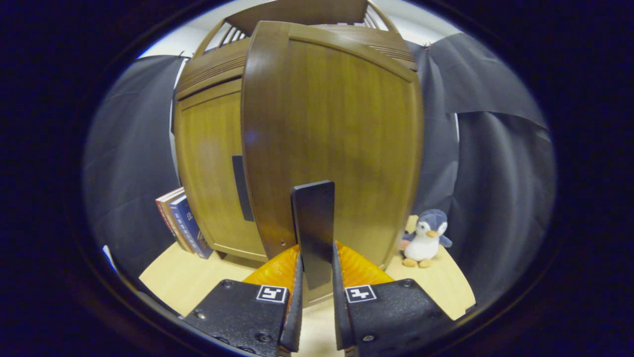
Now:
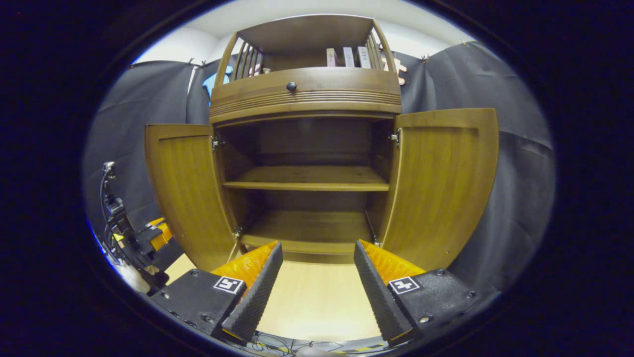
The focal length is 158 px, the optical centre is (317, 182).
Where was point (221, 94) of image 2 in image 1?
[193, 67]
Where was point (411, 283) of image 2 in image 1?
on the gripper
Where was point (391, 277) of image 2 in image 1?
on the gripper
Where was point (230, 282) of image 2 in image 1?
on the gripper
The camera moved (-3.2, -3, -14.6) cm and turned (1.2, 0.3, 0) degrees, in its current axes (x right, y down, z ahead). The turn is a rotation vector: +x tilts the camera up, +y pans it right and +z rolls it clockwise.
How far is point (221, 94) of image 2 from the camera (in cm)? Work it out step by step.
In image 1: (193, 67)
Lens distortion: too large to triangulate
Depth ≈ 34.6 cm
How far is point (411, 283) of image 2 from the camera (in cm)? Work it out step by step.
In image 1: it moves with the camera, so can't triangulate
Depth ≈ 6.1 cm
